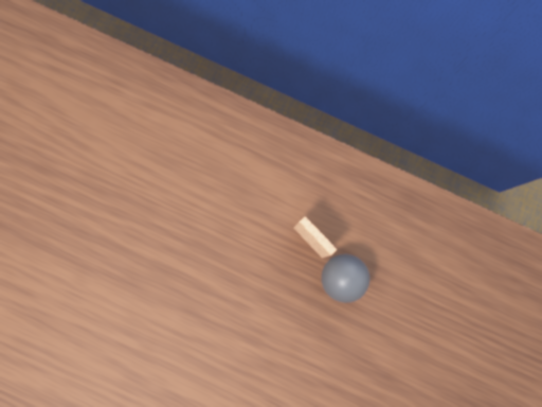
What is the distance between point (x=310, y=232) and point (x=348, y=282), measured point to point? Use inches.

~3 inches.

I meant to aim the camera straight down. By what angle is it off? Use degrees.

~10°.

